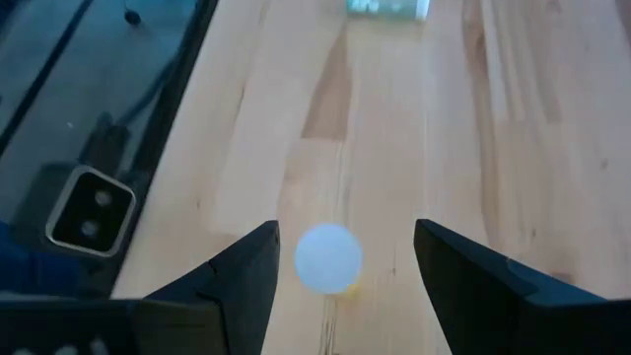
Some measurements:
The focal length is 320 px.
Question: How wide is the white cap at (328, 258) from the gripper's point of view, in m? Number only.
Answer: 0.027

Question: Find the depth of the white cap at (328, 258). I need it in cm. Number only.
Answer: 12.5

